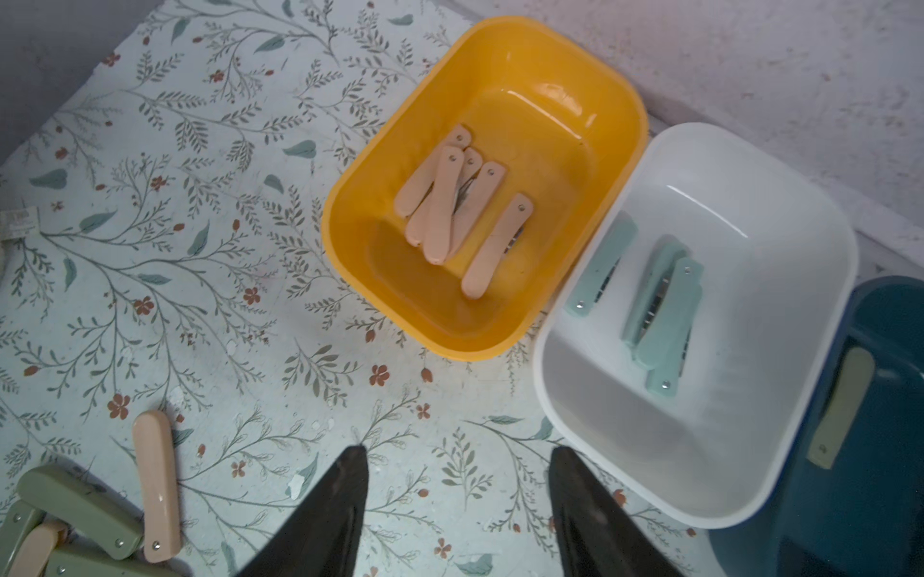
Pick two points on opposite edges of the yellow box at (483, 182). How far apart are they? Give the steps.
Physical size ≈ 16.8 cm
Endpoints: (391, 117), (581, 252)
Size in the image = sqrt((581 - 391)^2 + (252 - 117)^2) = 233 px
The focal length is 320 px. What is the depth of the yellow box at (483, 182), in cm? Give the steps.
Depth = focal length * physical size / size in the image = 320 * 16.8 / 233 = 23.1 cm
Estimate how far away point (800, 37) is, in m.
0.243
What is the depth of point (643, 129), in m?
0.246
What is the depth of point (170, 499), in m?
0.243
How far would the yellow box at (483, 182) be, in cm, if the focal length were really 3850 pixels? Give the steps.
Depth = focal length * physical size / size in the image = 3850 * 16.8 / 233 = 277.6 cm
